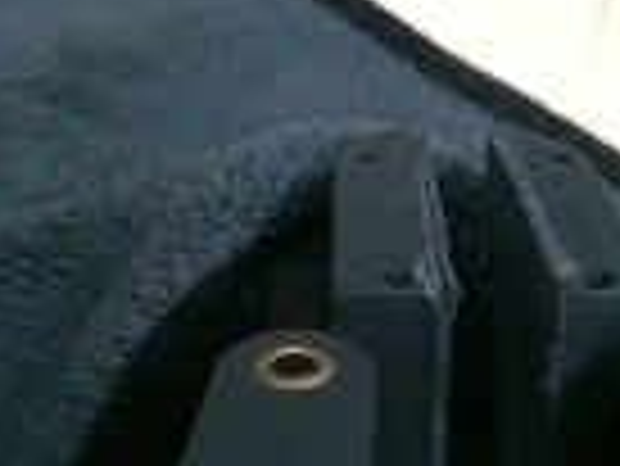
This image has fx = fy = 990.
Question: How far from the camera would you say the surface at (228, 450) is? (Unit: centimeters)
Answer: 6.3 cm

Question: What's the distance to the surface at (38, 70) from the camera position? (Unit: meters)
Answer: 0.186 m

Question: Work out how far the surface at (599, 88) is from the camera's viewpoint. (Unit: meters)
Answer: 0.231 m

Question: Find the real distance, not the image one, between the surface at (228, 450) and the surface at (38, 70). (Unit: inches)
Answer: 5.5 in

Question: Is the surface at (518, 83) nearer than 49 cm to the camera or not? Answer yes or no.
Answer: Yes

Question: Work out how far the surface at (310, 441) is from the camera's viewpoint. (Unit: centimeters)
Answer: 6.3 cm

